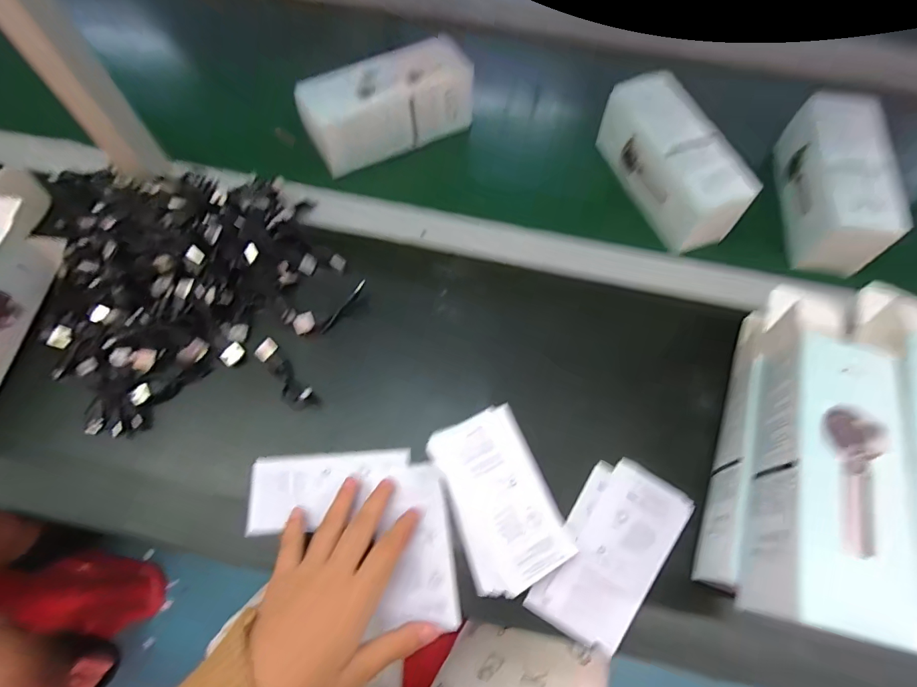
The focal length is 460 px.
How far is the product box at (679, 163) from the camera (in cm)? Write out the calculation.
Opposite edges: (613, 87), (729, 232)
True span ≈ 17.8 cm
Span in pixels = √((729 − 613)² + (232 − 87)²) = 186 px
Distance = focal length × true span ÷ span in pixels = 460 × 17.8 ÷ 186 = 44.0 cm
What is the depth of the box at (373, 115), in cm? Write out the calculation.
Opposite edges: (305, 130), (474, 67)
True span ≈ 18.3 cm
Span in pixels = √((474 − 305)² + (130 − 67)²) = 180 px
Distance = focal length × true span ÷ span in pixels = 460 × 18.3 ÷ 180 = 46.8 cm
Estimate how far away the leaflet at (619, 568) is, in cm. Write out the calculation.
Opposite edges: (652, 474), (563, 634)
True span ≈ 13.8 cm
Span in pixels = √((652 − 563)² + (634 − 474)²) = 183 px
Distance = focal length × true span ÷ span in pixels = 460 × 13.8 ÷ 183 = 34.7 cm
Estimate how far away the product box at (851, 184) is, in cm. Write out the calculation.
Opposite edges: (843, 92), (843, 277)
True span ≈ 17.6 cm
Span in pixels = 277 − 92 = 185 px
Distance = focal length × true span ÷ span in pixels = 460 × 17.6 ÷ 185 = 43.8 cm
